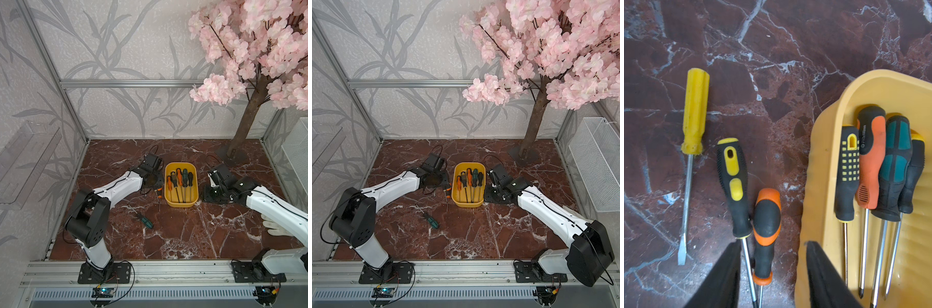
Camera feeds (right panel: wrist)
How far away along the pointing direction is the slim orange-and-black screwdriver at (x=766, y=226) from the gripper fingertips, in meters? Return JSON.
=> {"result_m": 0.046}
